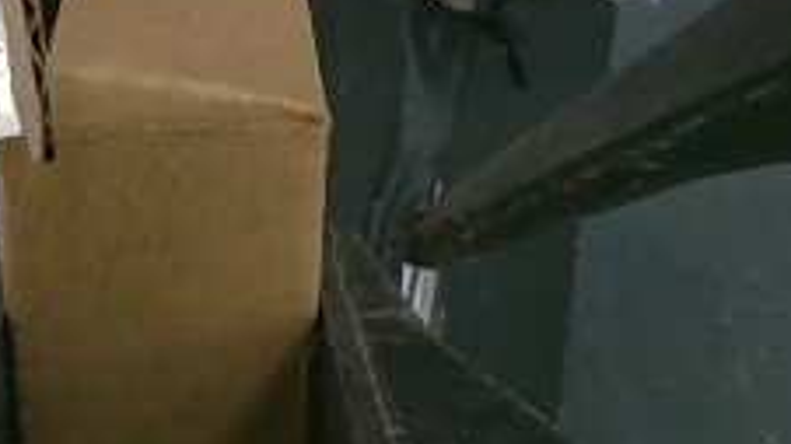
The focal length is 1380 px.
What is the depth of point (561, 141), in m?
0.170
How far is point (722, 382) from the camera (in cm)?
48.0
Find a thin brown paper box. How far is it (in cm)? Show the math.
Location: (162, 180)
Endpoints: (4, 262), (319, 252)
Span in the image = √((319 - 4)² + (262 - 252)²) = 315 px
Physical span ≈ 2.6 cm
Distance = focal length × physical span / span in the image = 1380 × 2.6 / 315 = 11.4 cm
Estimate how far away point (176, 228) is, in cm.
11.1
